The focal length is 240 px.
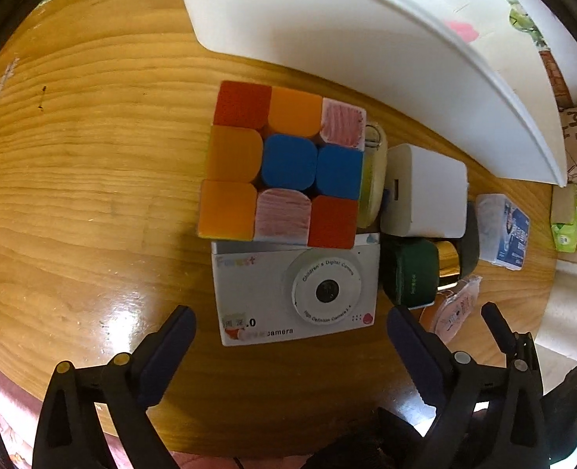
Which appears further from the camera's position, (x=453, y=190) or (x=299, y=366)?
(x=299, y=366)

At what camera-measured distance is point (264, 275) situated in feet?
0.366

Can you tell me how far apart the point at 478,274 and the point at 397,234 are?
0.472 feet

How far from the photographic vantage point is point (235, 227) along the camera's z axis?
74mm

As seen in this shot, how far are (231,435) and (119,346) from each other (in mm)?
116

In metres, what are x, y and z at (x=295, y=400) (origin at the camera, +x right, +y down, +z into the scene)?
(0.005, 0.124, 0.150)

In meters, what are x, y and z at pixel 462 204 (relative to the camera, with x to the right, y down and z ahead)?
(0.114, -0.020, 0.126)

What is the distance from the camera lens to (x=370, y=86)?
11.5 centimetres

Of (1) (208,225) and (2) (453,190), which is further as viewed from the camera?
(2) (453,190)

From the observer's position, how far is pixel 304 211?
3.09 inches

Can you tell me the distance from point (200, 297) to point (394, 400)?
20.6 cm

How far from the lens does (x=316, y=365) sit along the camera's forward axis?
0.149 meters

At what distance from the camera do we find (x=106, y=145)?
104 mm

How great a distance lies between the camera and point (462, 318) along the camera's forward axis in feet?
0.516

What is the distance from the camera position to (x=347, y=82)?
0.119 m

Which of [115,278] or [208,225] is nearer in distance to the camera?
[208,225]

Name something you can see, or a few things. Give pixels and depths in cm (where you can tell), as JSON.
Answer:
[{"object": "white charger", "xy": [425, 192], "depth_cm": 11.7}, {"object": "round cream case", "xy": [372, 182], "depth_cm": 9.4}, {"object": "green bottle", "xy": [409, 276], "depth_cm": 11.3}, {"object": "table", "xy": [74, 182]}, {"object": "cube", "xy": [281, 163], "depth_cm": 7.5}]

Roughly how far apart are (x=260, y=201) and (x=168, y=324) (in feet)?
0.210
